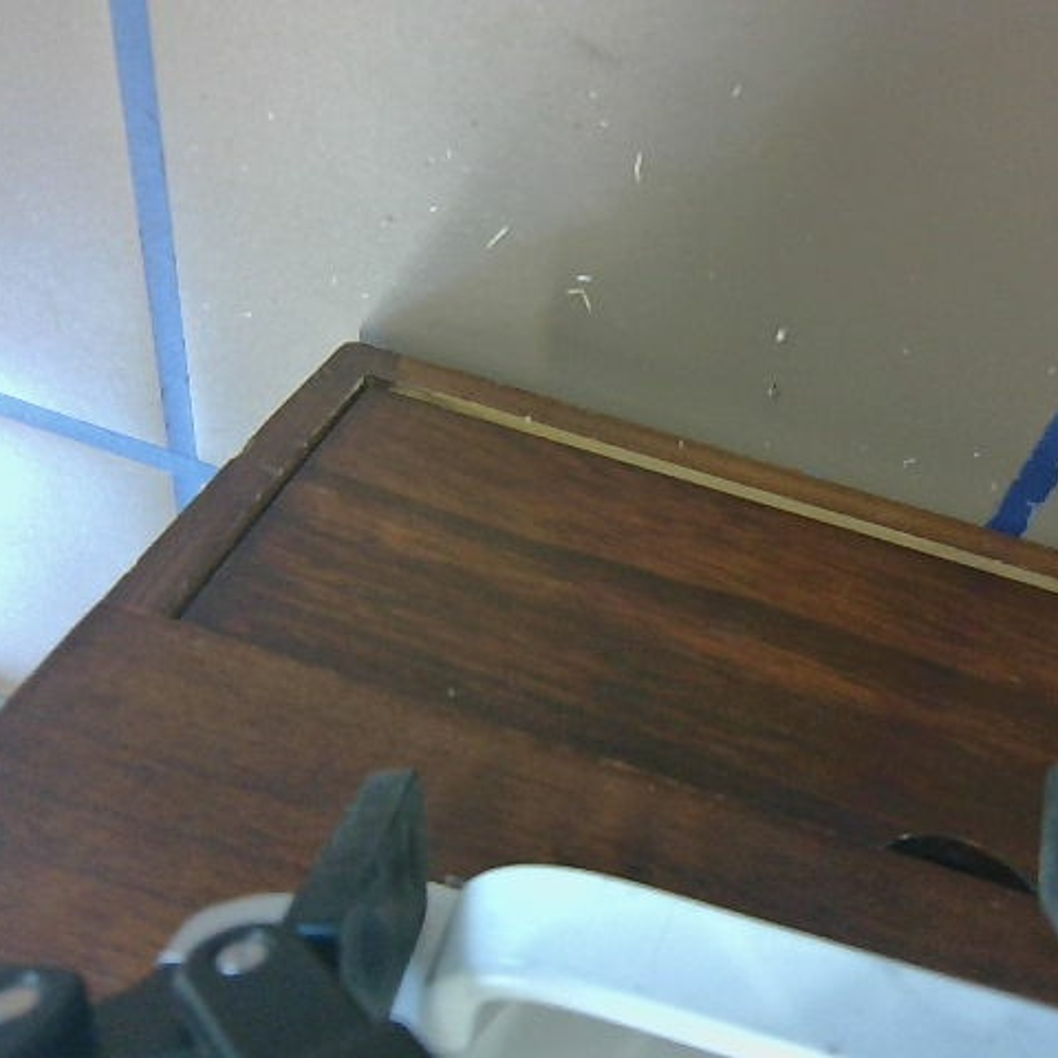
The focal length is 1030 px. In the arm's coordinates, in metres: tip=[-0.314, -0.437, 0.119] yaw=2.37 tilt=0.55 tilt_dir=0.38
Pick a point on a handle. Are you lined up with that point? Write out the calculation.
Handle: at (662, 937)
Where the gripper would land: (830, 364)
Offset right in the image ≈ -0.005 m
Offset up in the image ≈ -0.011 m
Image right, in the arm's axes = (cos(yaw), sin(yaw)) = (cos(2.37), sin(2.37)) = (-0.717, 0.697)
Image up, in the arm's axes = (-sin(yaw), cos(yaw)) = (-0.697, -0.717)
Move = offset right · image right + offset up · image up = -0.005 · (-0.717, 0.697) + (-0.011) · (-0.697, -0.717) = (0.011, 0.004) m
New position = tip + move = (-0.314, -0.437) + (0.011, 0.004) = (-0.303, -0.433) m
Length of the move = √(0.011² + 0.004²) = 0.012 m
Lined up (within 0.02 m)? 0.012 < 0.02, so yes
